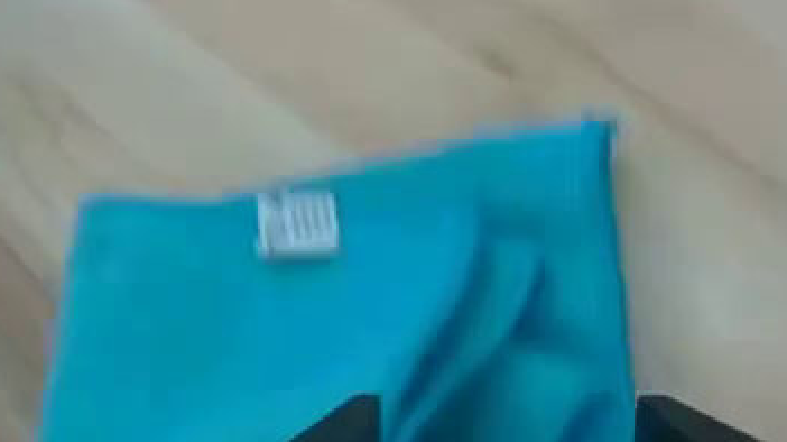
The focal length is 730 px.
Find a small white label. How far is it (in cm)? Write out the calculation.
Location: (294, 212)
Edge pixels: (258, 224), (337, 224)
Apparent size = 337 - 258 = 79 px
True size ≈ 2.0 cm
Distance from the camera = focal length × true size / apparent size = 730 × 2.0 / 79 = 18.5 cm
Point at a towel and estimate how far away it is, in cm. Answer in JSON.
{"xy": [424, 292], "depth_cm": 16.3}
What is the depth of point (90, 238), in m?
0.20
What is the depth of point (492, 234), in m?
0.17
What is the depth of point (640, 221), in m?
0.18
